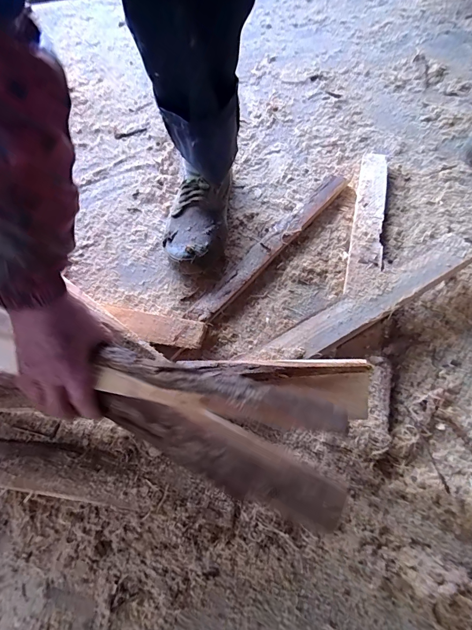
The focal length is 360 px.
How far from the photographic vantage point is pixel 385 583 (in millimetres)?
347

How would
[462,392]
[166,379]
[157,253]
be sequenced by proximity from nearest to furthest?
[166,379]
[462,392]
[157,253]

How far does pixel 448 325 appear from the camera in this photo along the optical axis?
18.67 inches

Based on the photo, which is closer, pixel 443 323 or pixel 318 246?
pixel 443 323

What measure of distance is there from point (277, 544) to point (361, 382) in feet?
0.620

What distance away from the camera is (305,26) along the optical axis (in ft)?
3.016

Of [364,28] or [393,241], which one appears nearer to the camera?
[393,241]

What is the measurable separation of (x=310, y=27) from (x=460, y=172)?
1.990 feet

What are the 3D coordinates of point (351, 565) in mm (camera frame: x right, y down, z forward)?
(116, 253, 359)

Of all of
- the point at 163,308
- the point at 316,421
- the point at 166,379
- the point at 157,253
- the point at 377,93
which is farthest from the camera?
the point at 377,93

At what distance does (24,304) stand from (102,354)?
0.308 feet

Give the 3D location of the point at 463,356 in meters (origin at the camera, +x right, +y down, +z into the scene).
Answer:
(0.290, 0.052, 0.454)

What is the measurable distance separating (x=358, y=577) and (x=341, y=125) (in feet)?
2.421

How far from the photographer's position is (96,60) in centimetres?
91.8

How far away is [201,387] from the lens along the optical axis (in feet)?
1.166

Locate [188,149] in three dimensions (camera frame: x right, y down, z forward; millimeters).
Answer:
(-58, -201, 433)

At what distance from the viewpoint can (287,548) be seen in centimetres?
36.6

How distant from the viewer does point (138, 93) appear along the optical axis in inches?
32.12

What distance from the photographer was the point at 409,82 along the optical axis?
0.756 m

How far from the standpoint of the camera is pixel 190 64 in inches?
13.15

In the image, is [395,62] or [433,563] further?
[395,62]

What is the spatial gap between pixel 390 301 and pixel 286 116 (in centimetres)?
49.4

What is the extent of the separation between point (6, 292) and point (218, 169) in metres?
0.275
